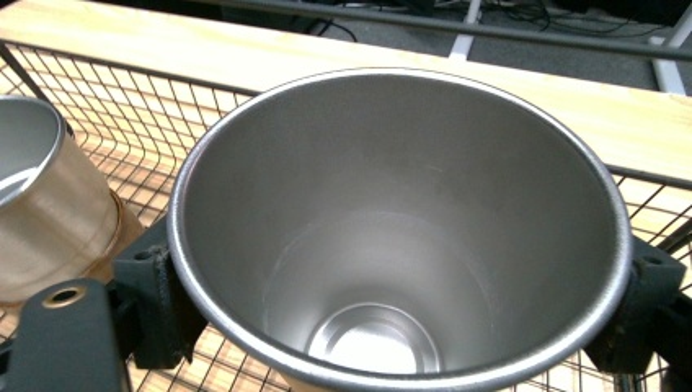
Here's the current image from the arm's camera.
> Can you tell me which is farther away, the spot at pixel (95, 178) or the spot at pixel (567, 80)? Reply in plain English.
The spot at pixel (567, 80) is the farther one.
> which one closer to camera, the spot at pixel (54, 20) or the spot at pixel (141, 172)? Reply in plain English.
It looks like the spot at pixel (141, 172) is nearer.
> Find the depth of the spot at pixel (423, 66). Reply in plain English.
The camera is 0.303 m from the spot at pixel (423, 66).
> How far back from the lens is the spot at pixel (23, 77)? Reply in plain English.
0.223 m.
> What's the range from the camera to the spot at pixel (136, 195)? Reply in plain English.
Maybe 0.226 m.
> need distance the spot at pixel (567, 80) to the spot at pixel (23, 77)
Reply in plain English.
It comes to 0.388 m.
